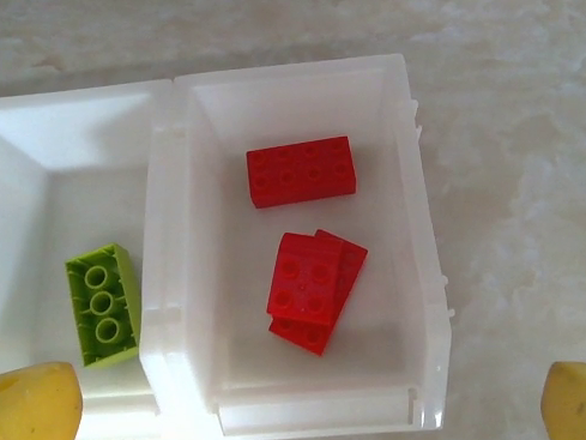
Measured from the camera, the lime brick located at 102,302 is 10.8 inches away.
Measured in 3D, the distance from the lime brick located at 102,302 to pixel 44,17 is 9.9 inches.
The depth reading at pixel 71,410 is 3.7 inches.
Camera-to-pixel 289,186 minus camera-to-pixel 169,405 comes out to 2.5 inches.
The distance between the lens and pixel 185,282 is 8.3 inches.
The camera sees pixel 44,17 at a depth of 14.9 inches.
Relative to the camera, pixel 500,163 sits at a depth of 11.6 inches.
